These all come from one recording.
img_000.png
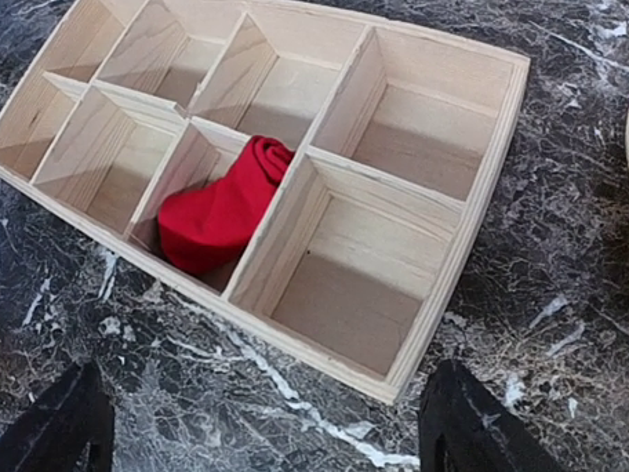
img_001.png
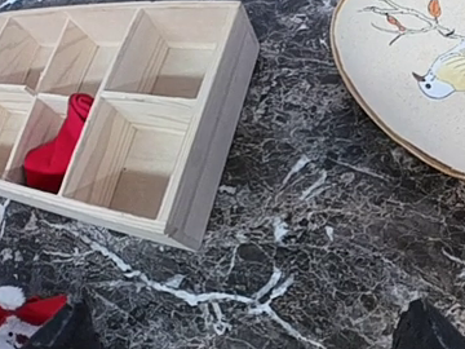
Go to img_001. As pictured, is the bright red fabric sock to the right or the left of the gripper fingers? left
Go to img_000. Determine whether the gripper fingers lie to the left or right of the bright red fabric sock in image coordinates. right
